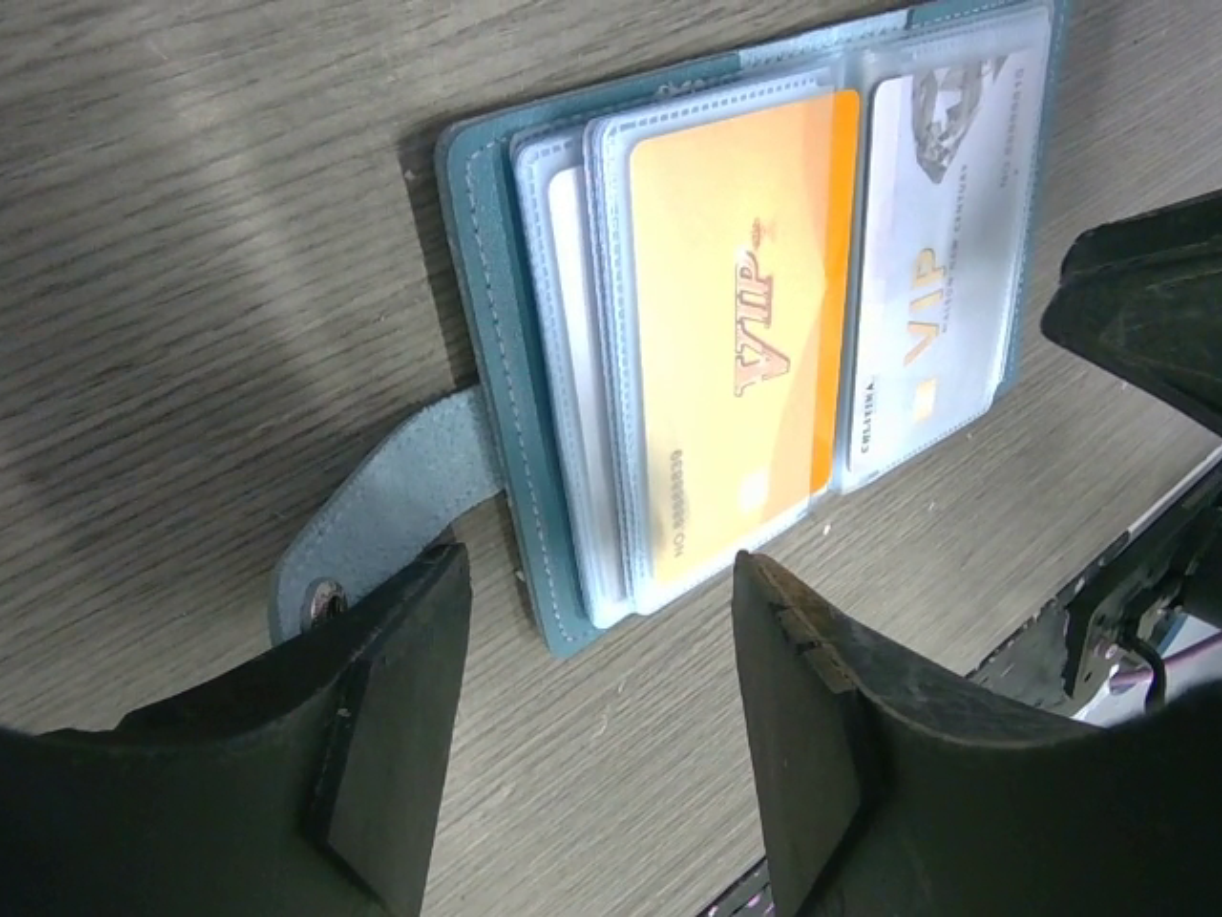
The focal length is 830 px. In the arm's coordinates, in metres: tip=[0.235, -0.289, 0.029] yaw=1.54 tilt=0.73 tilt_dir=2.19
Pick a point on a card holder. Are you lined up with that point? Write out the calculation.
Card holder: at (541, 182)
Spot straight below the gripper: (578, 550)
Offset right in the picture ≈ -0.006 m
Offset up in the picture ≈ 0.066 m
Picture right, in the arm's axes = (cos(yaw), sin(yaw)) = (cos(1.54), sin(1.54)) = (0.031, 1.000)
Picture up, in the arm's axes = (-sin(yaw), cos(yaw)) = (-1.000, 0.031)
Move = offset right · picture right + offset up · picture up = -0.006 · (0.031, 1.000) + 0.066 · (-1.000, 0.031) = (-0.066, -0.004) m
Target = tip + move = (0.235, -0.289) + (-0.066, -0.004) = (0.169, -0.293) m
Distance to move = √((-0.066)² + (-0.004)²) = 0.066 m
Lined up (within 0.02 m)? 0.066 ≥ 0.02, so no
